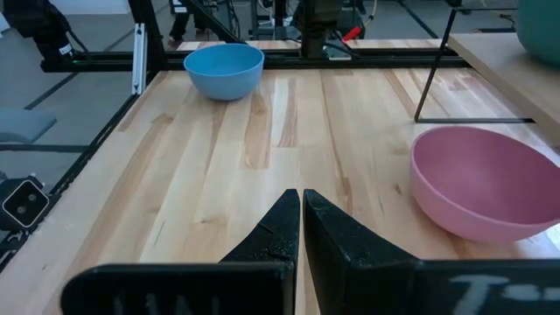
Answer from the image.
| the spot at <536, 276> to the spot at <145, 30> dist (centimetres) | 70 |
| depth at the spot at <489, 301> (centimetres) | 4 |
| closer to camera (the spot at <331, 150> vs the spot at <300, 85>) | spot at <331, 150> |
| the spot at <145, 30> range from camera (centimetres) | 60 |
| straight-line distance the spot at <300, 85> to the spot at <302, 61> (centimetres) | 8 |
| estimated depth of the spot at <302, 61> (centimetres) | 64 |
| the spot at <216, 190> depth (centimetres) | 38 |
